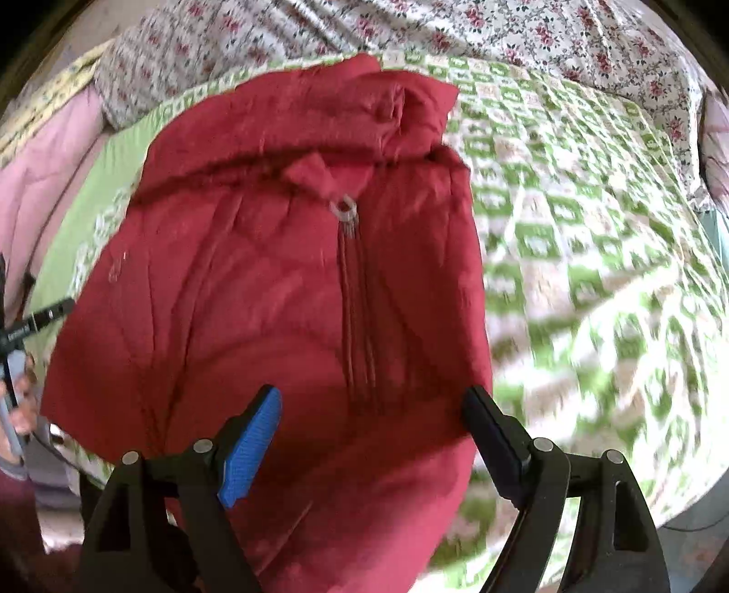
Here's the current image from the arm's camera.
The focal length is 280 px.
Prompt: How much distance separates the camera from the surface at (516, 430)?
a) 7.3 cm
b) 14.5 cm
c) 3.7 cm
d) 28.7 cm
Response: a) 7.3 cm

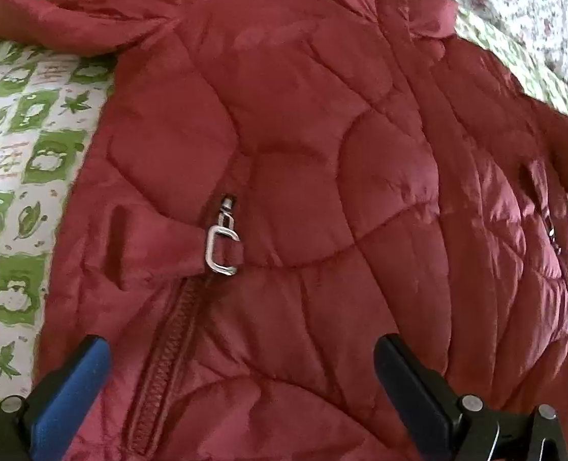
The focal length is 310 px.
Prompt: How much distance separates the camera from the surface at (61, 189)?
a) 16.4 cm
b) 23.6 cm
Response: a) 16.4 cm

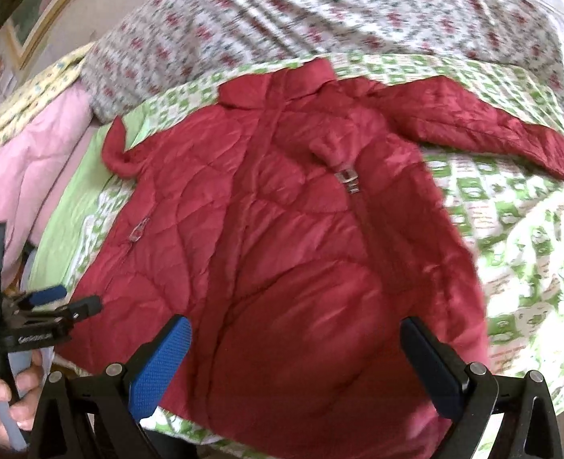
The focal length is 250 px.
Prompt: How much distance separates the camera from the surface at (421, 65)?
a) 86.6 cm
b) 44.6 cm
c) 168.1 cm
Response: b) 44.6 cm

